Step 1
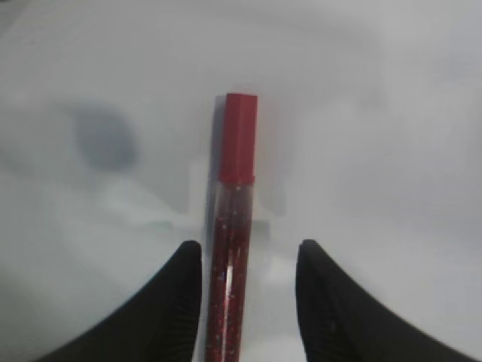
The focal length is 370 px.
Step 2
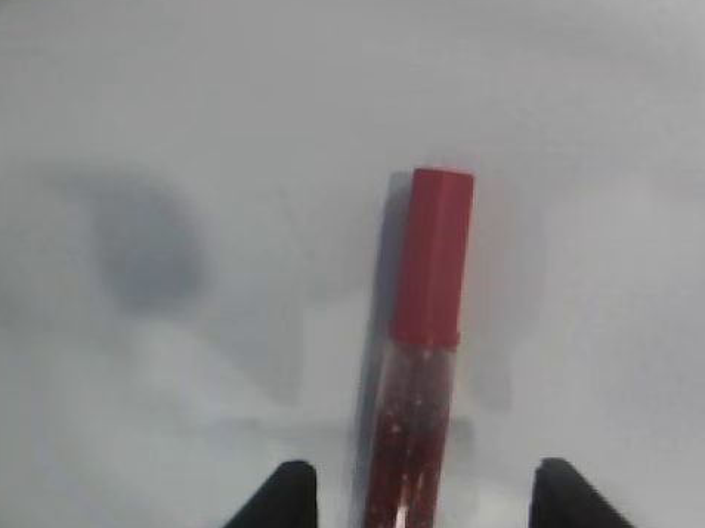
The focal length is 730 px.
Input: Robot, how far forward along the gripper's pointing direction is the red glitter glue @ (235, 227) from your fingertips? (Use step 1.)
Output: 2.1 centimetres
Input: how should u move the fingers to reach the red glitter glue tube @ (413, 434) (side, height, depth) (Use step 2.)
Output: left: 0.2 centimetres; up: 0.2 centimetres; forward: 2.1 centimetres
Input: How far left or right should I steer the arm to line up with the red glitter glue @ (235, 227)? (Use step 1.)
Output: left: 0.5 centimetres
